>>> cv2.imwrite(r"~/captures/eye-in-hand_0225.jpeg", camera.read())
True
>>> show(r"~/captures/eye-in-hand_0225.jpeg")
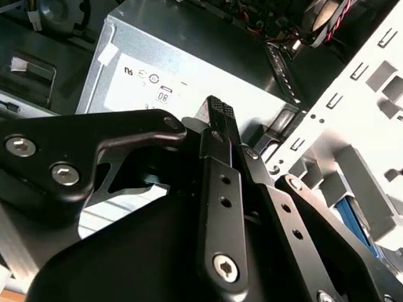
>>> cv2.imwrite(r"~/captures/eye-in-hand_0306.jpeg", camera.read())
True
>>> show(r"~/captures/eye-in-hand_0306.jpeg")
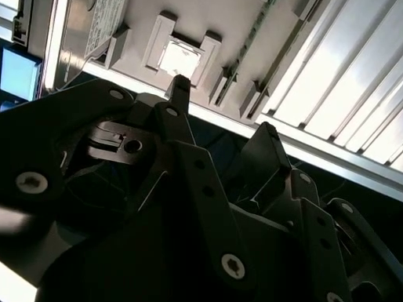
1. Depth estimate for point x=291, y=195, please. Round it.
Approximately 11 cm.
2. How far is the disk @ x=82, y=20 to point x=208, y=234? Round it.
About 17 cm.
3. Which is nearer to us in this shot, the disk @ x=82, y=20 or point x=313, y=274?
It's point x=313, y=274.
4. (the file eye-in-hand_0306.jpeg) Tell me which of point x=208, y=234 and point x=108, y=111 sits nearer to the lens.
The nearer one is point x=208, y=234.
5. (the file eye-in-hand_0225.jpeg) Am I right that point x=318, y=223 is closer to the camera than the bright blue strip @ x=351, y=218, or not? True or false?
True.
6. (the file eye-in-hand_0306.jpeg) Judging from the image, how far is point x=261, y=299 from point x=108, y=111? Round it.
7 cm
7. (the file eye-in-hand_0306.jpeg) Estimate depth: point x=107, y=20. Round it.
That's 24 cm.
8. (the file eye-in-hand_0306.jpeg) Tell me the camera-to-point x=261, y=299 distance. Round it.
Somewhere near 7 cm.
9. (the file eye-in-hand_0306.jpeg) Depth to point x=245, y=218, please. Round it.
It's 9 cm away.
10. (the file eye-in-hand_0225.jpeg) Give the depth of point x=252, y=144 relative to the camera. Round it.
Roughly 22 cm.
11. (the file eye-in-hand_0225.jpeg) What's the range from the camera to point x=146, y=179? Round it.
It's 11 cm away.
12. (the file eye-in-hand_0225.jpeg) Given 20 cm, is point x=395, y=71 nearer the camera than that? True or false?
False.
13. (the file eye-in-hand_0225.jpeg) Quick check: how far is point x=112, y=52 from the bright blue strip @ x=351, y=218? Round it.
~35 cm
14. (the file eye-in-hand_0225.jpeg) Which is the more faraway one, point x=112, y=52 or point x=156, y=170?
It would be point x=112, y=52.
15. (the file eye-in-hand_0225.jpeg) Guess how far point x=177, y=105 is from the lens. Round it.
Somewhere near 21 cm.
